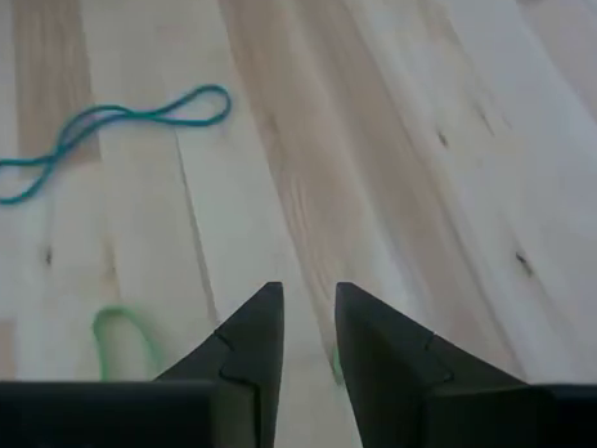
The point at 242,278 farther than the point at 266,411 by? No need to be exact. Spell it out.
five inches
Next: the point at 120,321 or the point at 0,124, which is closer to the camera?
the point at 120,321
Tell me the distance from the viewpoint to the point at 434,35. No need to be exact. Spell it out.
ten inches
Estimate, in the real 3D scene, the distance from the point at 120,321 to the point at 434,35. No need to be exact. Spell it out.
nine inches
Can you tell how far the point at 215,299 is from the camera? No need to be exact. Spell it out.
eight inches
How far away does the point at 119,349 sit from the point where this was shot? No need to be exact. Spell it out.
seven inches
